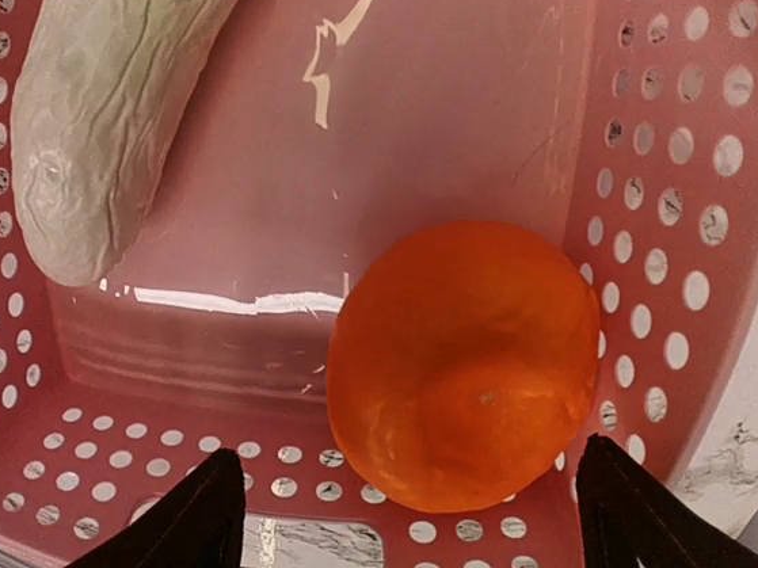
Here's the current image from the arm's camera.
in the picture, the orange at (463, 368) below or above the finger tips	Above
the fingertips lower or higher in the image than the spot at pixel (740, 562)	Higher
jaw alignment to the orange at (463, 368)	Right by 13 mm; up by 16 mm
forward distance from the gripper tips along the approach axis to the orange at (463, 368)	18 mm
